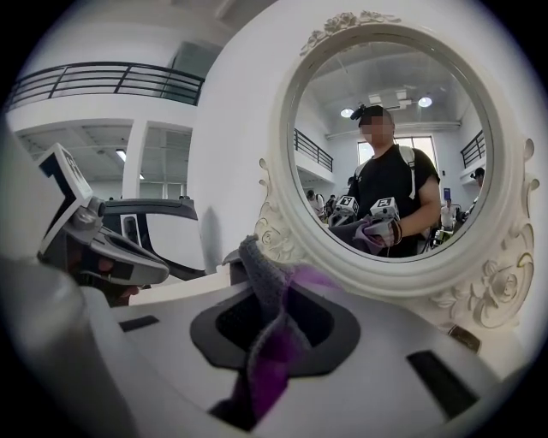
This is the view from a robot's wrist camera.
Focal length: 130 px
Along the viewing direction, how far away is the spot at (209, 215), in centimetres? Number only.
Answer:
86.7
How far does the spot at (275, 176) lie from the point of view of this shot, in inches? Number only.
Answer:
12.6
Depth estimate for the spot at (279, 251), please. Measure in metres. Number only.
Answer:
0.332
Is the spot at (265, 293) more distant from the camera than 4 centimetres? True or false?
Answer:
True
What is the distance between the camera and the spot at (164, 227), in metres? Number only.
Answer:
0.475
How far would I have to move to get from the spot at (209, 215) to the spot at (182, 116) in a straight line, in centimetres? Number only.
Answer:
206.1
